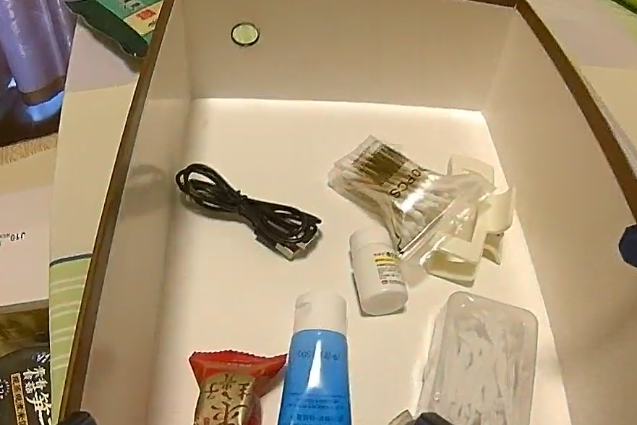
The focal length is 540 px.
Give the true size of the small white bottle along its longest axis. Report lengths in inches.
2.1in
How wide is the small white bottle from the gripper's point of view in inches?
1.1in
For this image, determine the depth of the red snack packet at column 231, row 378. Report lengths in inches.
10.3in
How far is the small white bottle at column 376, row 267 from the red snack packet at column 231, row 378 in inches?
4.1in
